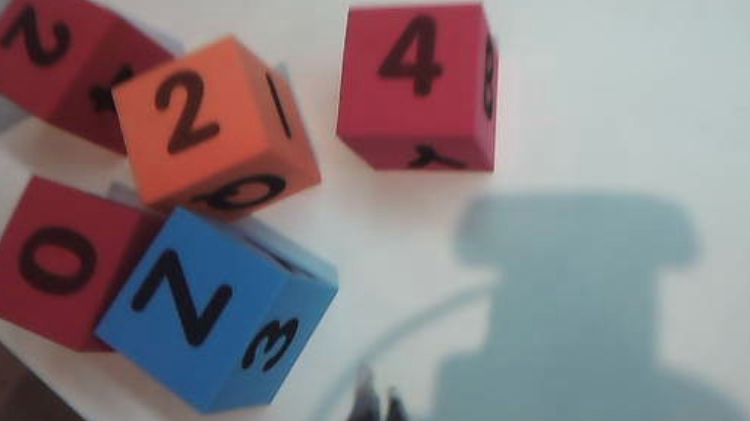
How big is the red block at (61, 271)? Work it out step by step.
Actual size ~ 4.9 cm
Opposite edges: (36, 331), (94, 196)
Size in pixels = sqrt((94 - 36)**2 + (331 - 196)**2) = 147 px
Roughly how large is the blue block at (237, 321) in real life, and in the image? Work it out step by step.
Actual size ~ 6.7 cm
Opposite edges: (142, 259), (296, 359)
Size in pixels = sqrt((296 - 142)**2 + (359 - 259)**2) = 184 px
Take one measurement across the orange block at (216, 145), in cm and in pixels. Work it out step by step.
Actual size ~ 6.6 cm
Opposite edges: (181, 58), (244, 214)
Size in pixels = sqrt((244 - 181)**2 + (214 - 58)**2) = 168 px
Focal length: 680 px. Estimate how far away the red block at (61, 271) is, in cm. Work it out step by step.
Depth = focal length * actual size / size in pixels = 680 * 4.9 / 147 = 22.7 cm
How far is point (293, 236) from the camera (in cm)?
27.9
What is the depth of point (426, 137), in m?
0.23
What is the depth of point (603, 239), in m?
0.25
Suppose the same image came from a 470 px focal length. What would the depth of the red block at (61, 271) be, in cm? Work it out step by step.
Depth = focal length * actual size / size in pixels = 470 * 4.9 / 147 = 15.7 cm
